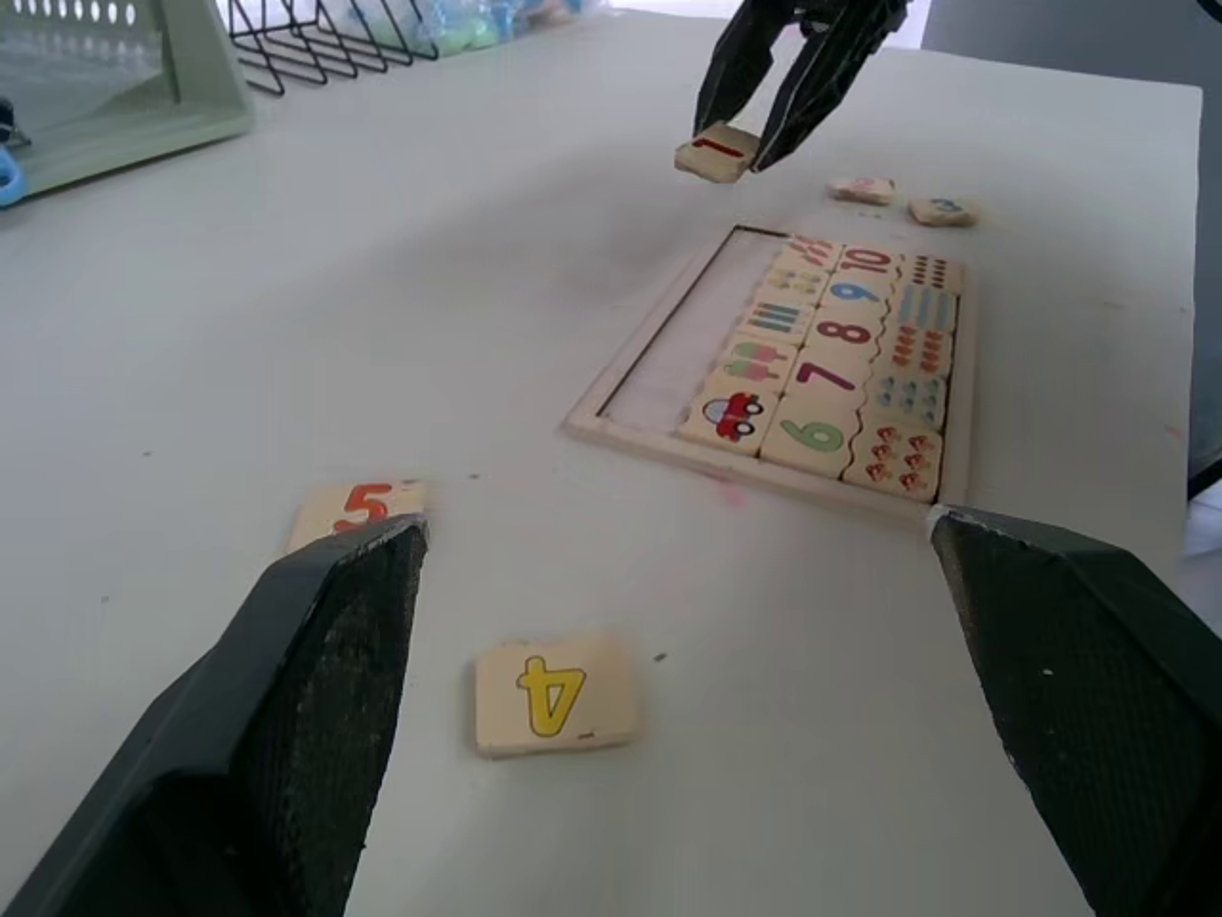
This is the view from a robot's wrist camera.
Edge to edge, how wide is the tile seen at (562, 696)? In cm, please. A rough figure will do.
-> 4 cm
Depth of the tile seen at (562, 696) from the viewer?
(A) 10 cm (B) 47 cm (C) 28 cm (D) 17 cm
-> (D) 17 cm
